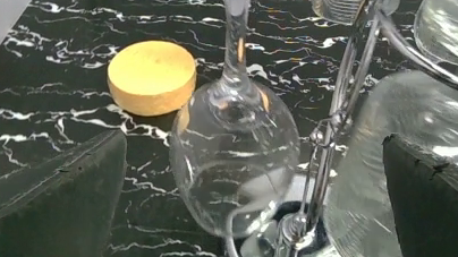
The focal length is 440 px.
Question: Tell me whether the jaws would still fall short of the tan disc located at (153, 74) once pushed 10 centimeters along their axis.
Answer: Yes.

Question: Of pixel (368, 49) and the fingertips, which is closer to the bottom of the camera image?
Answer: The fingertips.

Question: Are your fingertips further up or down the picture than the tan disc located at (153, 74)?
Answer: Down.

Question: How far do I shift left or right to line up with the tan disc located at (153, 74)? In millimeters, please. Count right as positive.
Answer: -127

